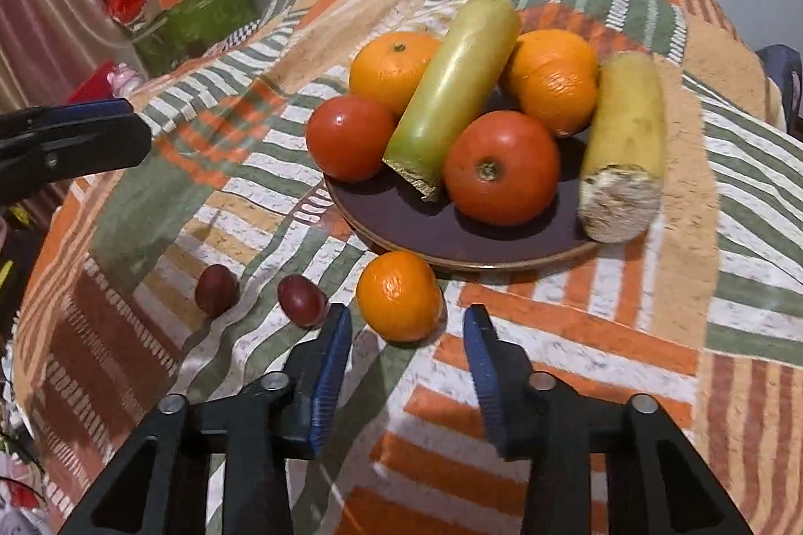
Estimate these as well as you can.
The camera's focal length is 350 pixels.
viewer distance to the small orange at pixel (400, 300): 0.12 metres.
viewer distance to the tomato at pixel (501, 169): 0.13 metres.
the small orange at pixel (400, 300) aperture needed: 0.03 metres.
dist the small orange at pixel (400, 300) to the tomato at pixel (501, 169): 0.06 metres.
